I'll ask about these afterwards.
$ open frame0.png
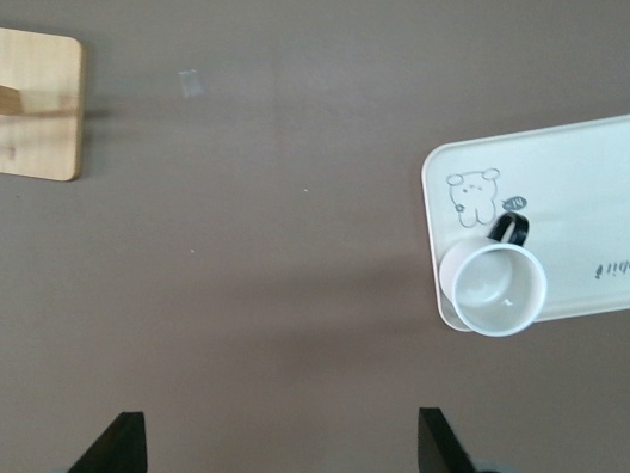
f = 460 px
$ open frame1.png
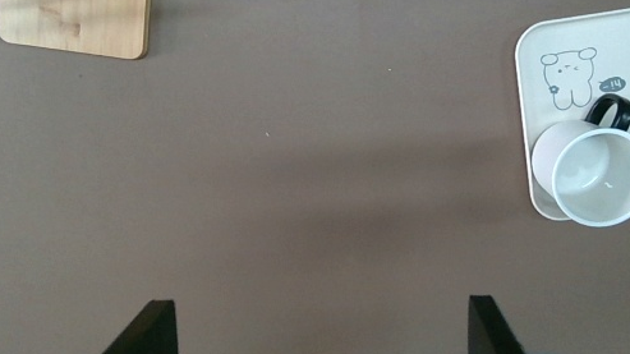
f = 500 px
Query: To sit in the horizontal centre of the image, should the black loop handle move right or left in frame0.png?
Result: Left
